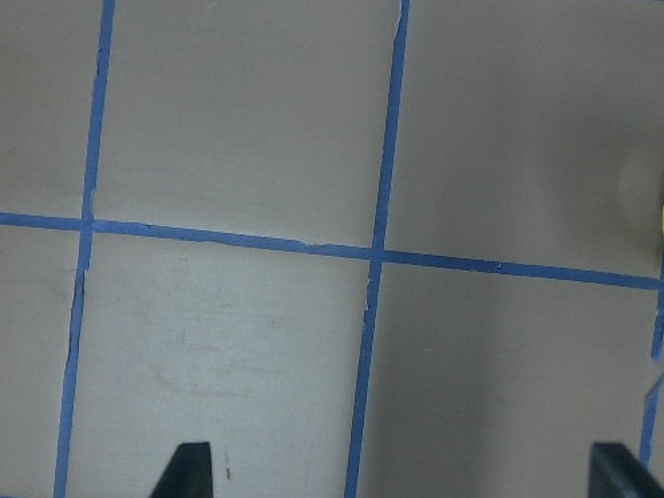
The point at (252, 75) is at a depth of 51.1 cm.
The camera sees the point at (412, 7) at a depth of 50.6 cm.
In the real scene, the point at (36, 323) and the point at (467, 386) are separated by 36.2 cm, point to point.
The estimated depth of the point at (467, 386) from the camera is 51.8 cm.
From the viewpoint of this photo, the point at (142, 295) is 52.0 cm away.
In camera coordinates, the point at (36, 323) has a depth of 52.2 cm.
